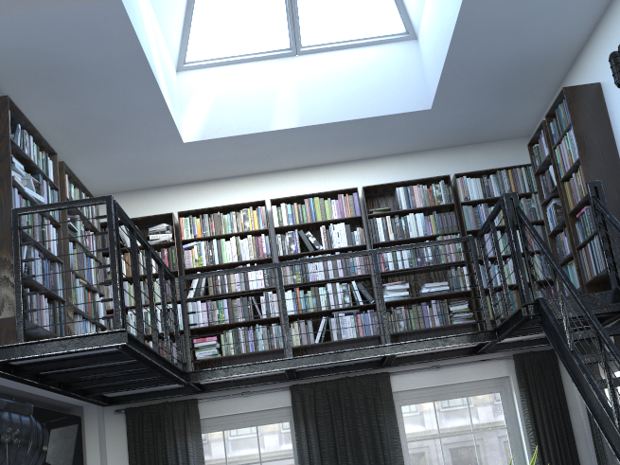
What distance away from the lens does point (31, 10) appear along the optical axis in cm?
394

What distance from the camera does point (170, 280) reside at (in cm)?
714

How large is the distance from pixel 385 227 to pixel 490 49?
2.13 m

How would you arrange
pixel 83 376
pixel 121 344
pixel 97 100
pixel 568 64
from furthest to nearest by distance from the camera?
pixel 568 64, pixel 97 100, pixel 83 376, pixel 121 344

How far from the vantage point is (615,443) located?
15.7 feet

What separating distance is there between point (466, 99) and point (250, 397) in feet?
11.0

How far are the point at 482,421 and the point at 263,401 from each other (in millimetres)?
2064

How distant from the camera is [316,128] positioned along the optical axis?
7.55m

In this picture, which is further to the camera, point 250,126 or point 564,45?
point 250,126

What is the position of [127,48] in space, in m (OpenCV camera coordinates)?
(-1.26, -1.26, 5.76)

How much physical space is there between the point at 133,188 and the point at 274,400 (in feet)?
8.28

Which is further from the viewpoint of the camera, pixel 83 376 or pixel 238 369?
pixel 238 369

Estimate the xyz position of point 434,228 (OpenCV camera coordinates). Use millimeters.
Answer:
(1186, -36, 7982)

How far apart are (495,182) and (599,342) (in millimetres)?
3495

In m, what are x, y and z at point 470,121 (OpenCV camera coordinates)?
(1.51, -1.04, 7.91)

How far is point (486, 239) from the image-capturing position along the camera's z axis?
7.96 metres

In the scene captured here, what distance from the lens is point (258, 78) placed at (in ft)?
24.9

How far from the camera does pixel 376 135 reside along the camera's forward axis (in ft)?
26.0

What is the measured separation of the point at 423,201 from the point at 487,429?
223 cm

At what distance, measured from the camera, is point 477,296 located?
7.14 meters

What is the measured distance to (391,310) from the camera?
783cm

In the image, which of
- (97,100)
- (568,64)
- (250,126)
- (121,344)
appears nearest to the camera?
(121,344)
